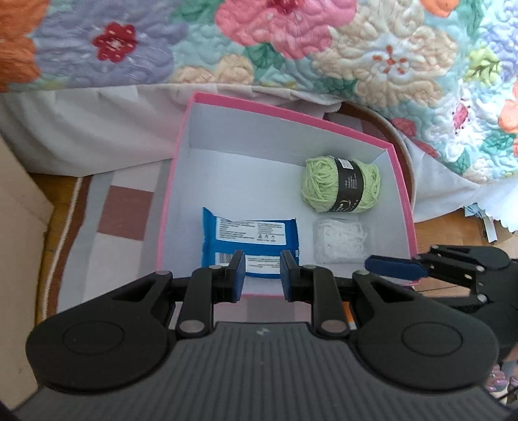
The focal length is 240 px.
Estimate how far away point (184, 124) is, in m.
0.22
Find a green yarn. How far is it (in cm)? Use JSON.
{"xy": [320, 173], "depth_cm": 30.0}
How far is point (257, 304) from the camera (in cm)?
27.6
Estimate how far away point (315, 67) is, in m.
0.25
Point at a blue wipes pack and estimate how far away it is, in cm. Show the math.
Pixel: (261, 240)
Endpoints: (246, 274), (252, 221)
Apparent size = sqrt((252 - 246)^2 + (274 - 221)^2) = 53 px
Real size: about 6.4 cm
Depth = focal length * real size / apparent size = 240 * 6.4 / 53 = 29.0 cm
